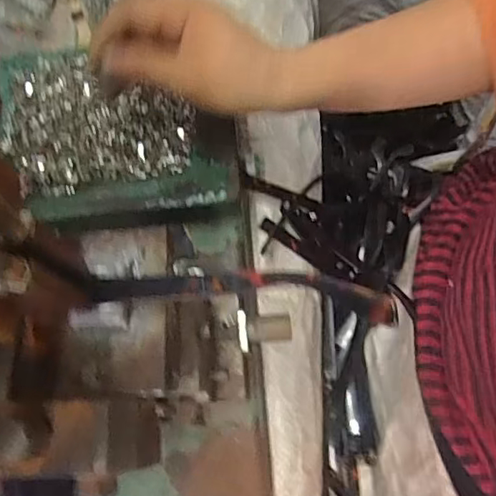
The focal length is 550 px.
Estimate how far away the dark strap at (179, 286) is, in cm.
23.0
